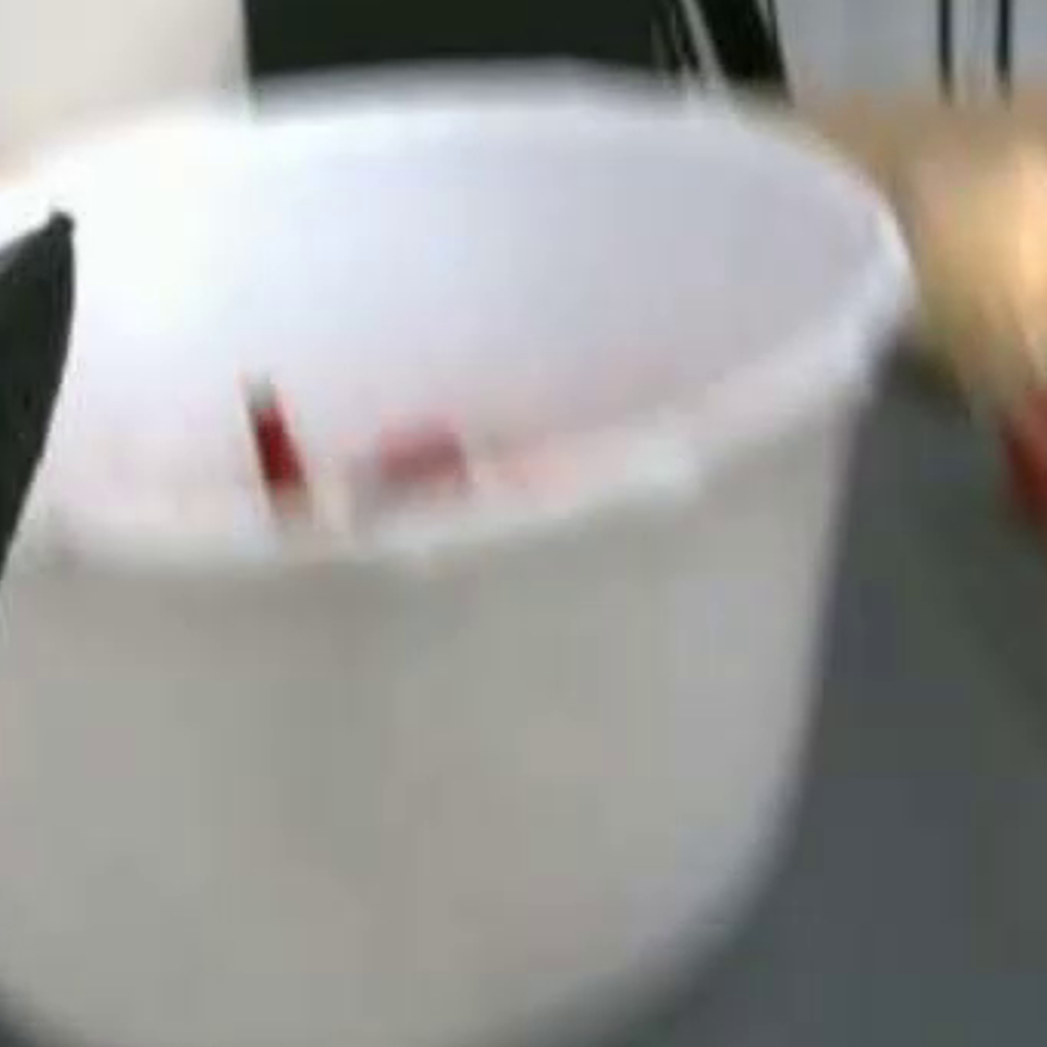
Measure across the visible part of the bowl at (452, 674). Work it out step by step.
Actual size ~ 22.7 cm
Edge pixels: (251, 103), (582, 1041)
Size in pixels = sqrt((582 - 251)**2 + (1041 - 103)**2) = 995 px
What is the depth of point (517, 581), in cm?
23.6
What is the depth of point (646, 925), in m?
0.275
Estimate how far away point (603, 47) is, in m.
0.727
